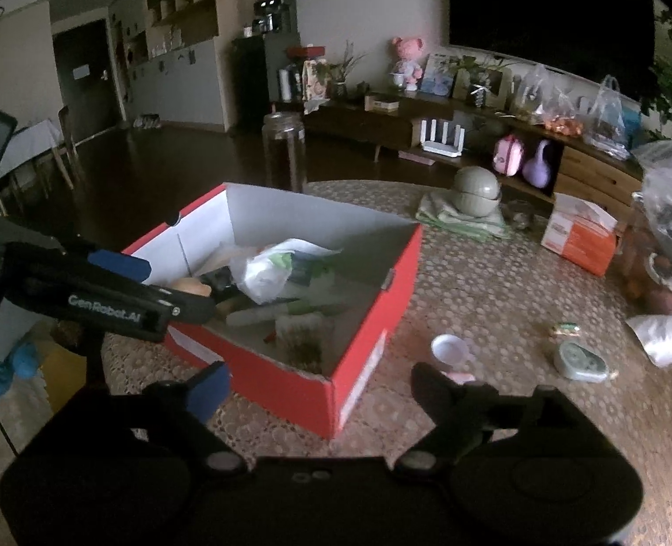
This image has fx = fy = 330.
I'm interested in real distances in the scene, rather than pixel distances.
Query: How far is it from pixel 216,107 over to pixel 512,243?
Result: 3.02 meters
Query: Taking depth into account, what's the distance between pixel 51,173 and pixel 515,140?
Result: 4.08 meters
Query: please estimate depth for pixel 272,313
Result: 0.35 meters
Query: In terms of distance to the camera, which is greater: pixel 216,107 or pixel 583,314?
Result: pixel 216,107
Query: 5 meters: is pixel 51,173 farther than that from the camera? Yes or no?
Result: no
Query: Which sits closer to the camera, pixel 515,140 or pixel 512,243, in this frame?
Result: pixel 512,243
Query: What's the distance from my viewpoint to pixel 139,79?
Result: 3.31 meters
